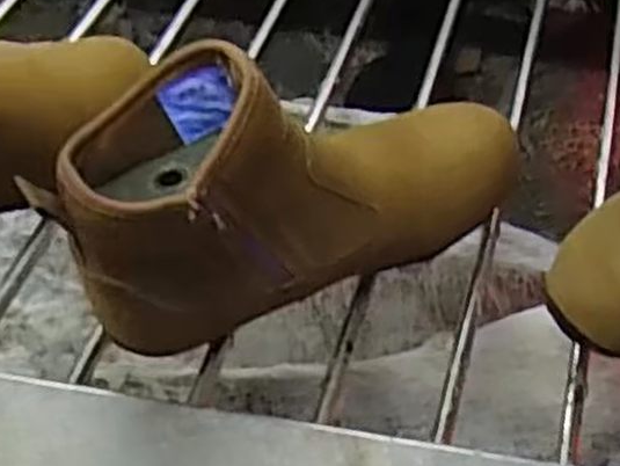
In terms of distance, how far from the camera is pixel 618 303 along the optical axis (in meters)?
0.471

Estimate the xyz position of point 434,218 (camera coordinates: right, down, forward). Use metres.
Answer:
(0.076, -0.009, 0.558)

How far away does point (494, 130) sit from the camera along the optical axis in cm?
58.1

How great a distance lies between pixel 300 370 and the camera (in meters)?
0.647

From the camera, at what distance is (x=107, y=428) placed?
19.31 inches

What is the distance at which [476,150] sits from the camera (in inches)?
22.58

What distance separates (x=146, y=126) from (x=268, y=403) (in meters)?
0.241

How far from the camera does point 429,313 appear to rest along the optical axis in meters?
0.719

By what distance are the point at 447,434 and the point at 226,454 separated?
0.401ft

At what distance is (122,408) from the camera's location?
0.496m

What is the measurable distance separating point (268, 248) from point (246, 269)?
0.053 feet

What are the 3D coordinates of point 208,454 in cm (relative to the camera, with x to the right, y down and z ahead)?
(-5.0, 11.2, 47.2)

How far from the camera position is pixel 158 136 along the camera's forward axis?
49.3 cm

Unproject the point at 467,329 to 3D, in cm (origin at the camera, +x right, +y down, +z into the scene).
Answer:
(9.5, 5.8, 54.4)

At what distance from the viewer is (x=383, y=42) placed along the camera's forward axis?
1091 millimetres
